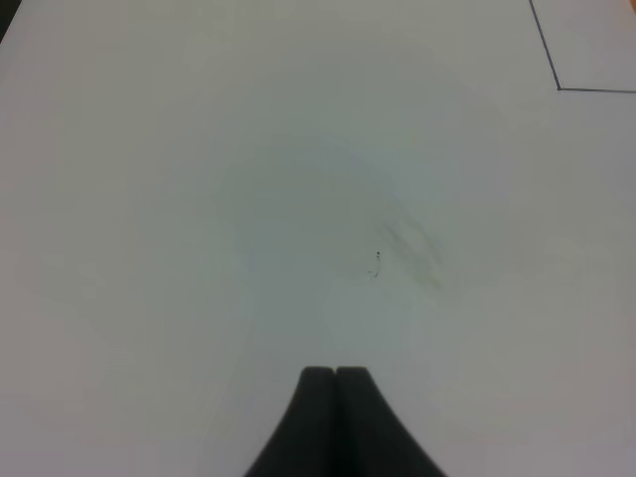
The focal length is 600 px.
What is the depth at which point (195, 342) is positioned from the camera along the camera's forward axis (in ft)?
1.224

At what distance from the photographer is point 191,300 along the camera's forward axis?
389mm

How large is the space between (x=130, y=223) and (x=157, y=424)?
14.3cm

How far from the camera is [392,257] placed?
16.17 inches

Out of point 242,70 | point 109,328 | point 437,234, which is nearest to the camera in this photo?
point 109,328

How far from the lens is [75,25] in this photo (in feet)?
1.749

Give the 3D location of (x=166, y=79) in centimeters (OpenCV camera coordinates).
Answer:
(-12.3, -12.7, 49.8)

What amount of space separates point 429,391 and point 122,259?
215 mm

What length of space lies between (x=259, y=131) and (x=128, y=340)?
189mm

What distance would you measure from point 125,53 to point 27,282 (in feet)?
0.731

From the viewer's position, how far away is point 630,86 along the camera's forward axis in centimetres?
50.5

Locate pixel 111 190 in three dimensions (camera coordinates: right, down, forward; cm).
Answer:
(-14.7, -3.2, 43.5)

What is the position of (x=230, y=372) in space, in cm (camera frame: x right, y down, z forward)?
(-5.2, 8.2, 36.4)

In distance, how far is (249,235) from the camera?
0.418 meters

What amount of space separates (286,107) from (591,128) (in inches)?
9.46

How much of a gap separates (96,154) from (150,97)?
68 mm

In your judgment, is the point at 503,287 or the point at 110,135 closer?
the point at 503,287

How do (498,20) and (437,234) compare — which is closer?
(437,234)

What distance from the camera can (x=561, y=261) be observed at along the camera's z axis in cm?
41.2

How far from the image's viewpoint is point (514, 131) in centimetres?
47.5

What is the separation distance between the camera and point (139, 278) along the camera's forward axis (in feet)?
1.300

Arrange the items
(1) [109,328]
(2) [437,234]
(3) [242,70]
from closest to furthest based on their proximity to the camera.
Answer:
1. (1) [109,328]
2. (2) [437,234]
3. (3) [242,70]

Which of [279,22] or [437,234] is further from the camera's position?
[279,22]
